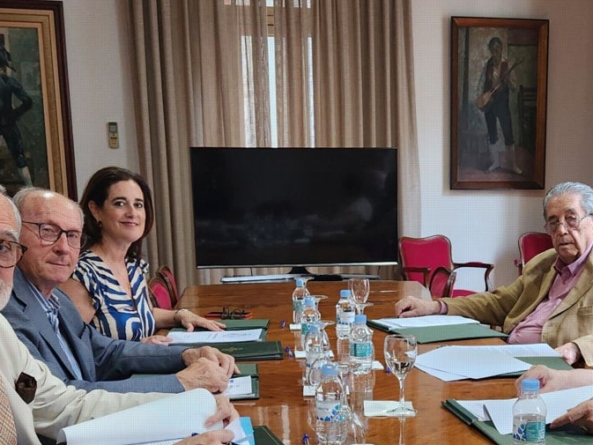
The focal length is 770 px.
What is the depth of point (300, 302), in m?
3.172
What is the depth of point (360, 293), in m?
3.514
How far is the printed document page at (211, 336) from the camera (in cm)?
284.2
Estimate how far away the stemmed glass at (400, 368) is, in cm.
178.7
